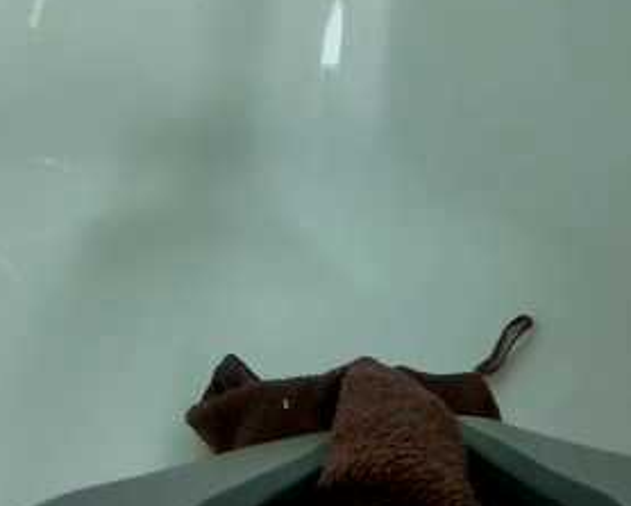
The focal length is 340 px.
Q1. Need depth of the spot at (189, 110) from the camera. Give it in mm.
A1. 210 mm

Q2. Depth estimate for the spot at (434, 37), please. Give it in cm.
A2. 20.5 cm

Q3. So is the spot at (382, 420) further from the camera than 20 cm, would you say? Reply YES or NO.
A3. NO

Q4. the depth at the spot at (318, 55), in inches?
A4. 8.5 in

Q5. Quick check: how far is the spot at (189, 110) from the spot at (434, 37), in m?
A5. 0.168 m

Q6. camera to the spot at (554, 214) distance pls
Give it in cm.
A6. 18.4 cm

